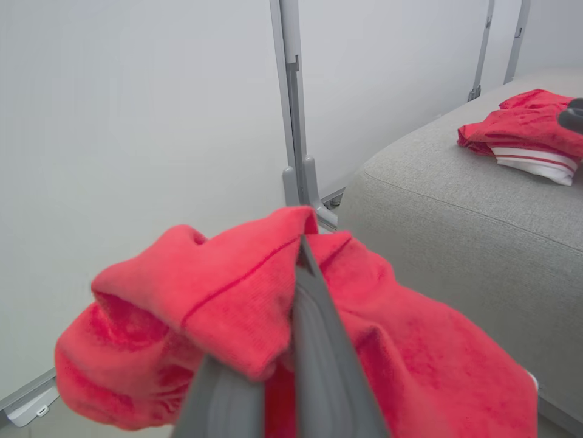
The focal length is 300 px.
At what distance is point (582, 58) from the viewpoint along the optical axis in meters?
1.014

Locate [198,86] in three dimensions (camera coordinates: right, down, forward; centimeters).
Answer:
(-17.4, -25.0, 54.7)

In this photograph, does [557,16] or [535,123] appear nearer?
[535,123]

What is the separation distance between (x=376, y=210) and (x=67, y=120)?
505 millimetres

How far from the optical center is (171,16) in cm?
47.1

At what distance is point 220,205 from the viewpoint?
68.5cm

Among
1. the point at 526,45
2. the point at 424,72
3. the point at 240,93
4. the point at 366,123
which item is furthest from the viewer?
the point at 526,45

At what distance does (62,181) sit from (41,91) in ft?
0.446

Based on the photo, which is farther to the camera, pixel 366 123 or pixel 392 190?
pixel 366 123

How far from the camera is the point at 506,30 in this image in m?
1.176

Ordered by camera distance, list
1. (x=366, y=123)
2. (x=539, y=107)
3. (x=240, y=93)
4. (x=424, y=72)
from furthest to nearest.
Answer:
(x=424, y=72) > (x=366, y=123) > (x=240, y=93) > (x=539, y=107)

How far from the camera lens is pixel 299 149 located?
78.7cm

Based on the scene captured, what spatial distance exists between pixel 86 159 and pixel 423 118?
1.139 m

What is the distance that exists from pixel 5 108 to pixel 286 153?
0.543 m

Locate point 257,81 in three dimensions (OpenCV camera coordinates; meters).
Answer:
(-0.072, -0.297, 0.627)

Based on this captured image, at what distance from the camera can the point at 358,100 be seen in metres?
0.865

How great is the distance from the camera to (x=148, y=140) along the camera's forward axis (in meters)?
0.522

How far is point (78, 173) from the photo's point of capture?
467mm

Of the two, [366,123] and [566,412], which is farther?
[366,123]

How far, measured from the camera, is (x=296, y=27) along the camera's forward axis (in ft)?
2.083

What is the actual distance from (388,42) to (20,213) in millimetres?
962

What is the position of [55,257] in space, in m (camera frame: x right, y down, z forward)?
(-0.403, 0.065, 0.491)

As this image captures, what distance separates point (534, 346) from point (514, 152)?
0.249 metres
